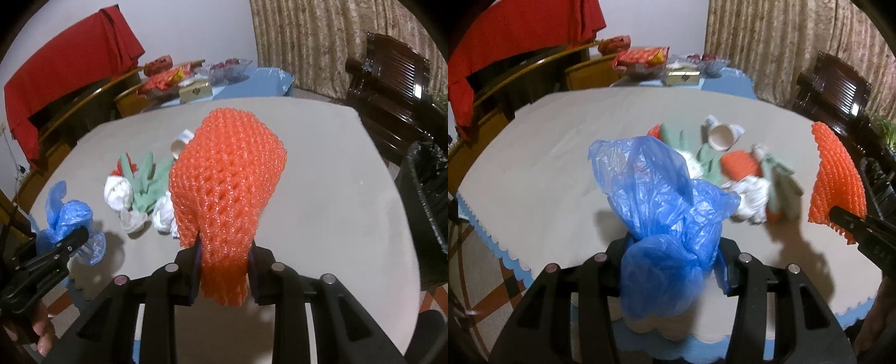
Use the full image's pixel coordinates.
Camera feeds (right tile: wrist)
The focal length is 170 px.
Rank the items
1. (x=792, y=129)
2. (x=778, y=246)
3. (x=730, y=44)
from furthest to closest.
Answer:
(x=730, y=44)
(x=792, y=129)
(x=778, y=246)

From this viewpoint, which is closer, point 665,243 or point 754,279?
point 754,279

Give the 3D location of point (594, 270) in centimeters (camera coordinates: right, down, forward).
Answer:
(-3.5, 3.8, 6.3)

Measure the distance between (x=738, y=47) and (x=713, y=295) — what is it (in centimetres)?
253.4

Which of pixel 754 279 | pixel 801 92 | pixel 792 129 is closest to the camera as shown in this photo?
pixel 754 279

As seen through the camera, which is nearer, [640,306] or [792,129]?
[640,306]

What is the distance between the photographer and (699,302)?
0.487 feet

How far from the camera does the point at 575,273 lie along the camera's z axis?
6.5 centimetres

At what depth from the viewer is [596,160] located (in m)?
0.100

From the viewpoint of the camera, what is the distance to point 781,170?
0.240 metres

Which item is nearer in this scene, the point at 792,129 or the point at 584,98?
the point at 792,129

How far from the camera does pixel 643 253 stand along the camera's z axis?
0.244 ft

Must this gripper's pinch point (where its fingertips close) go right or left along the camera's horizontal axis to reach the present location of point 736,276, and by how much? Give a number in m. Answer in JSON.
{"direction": "right", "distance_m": 0.029}

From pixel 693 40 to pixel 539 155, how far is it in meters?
2.440

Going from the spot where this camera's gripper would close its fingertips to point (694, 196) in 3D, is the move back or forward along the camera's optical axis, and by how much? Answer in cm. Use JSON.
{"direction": "back", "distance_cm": 3.2}

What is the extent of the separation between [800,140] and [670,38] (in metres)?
2.045

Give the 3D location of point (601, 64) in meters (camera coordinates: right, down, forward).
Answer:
(-0.500, -0.821, 0.904)

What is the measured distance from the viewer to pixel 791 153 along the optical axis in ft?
1.030

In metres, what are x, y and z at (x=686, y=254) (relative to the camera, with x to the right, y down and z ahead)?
(0.007, 0.035, 0.080)

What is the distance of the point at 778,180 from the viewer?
22.0cm

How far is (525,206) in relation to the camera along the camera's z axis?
21.6cm

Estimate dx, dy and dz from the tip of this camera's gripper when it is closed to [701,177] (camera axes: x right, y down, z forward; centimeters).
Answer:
(3.3, -4.2, 7.4)

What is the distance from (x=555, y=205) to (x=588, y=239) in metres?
0.089

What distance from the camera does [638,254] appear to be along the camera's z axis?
7.4 cm

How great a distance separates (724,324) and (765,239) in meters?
0.118

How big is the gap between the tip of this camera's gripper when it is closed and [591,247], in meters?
0.124
